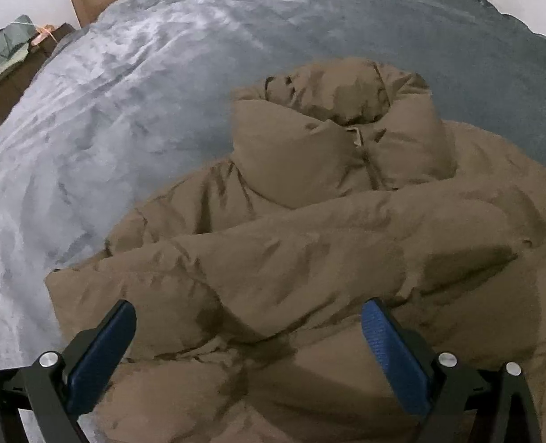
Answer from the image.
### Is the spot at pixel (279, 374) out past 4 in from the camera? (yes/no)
Yes.

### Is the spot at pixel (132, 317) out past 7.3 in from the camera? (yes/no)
No.

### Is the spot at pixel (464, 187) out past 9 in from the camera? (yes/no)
No.

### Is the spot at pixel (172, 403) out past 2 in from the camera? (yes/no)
Yes.

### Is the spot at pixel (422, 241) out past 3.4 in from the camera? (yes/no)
Yes.

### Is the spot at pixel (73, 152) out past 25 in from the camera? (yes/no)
No.

